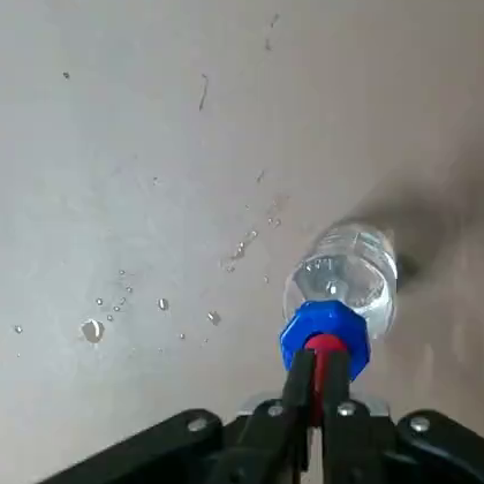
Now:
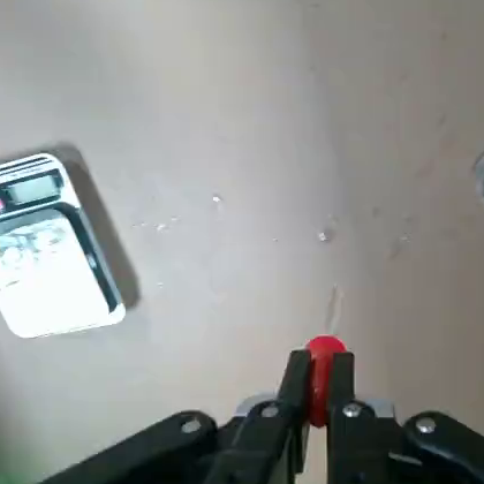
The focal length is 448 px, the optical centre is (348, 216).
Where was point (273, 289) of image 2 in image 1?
[12, 404]
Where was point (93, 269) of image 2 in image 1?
out of view
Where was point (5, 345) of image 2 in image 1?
out of view
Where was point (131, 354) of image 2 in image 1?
out of view
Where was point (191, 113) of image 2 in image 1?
out of view
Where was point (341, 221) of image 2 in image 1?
[112, 314]
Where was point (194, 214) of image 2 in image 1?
out of view
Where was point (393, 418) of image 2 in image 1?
on the gripper
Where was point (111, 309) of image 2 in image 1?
out of view
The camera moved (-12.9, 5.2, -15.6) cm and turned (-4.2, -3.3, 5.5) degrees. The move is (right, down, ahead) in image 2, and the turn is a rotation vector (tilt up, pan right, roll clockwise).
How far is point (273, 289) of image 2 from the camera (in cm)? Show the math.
In image 1: (12, 404)
Lens distortion: small
Without the rotation = (12, 404) rotated by (4.2, 3.3, -5.5) degrees = (76, 388)
Parallax in x = 76 − 273 = -197 px
Pixels from centre = 76 − 348 = -272 px
Depth = (focal length × move right − pixels from centre × move ahead) / parallax = (448 × (-12.9) − (-272) × (-15.6)) / (-197) = (-5779.2 − 4243.2) / (-197) = -10022.4 / (-197) = 50.9 cm
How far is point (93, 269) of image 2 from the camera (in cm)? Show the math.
In image 1: out of view, so can't triangulate
Depth ≈ 48.7 cm
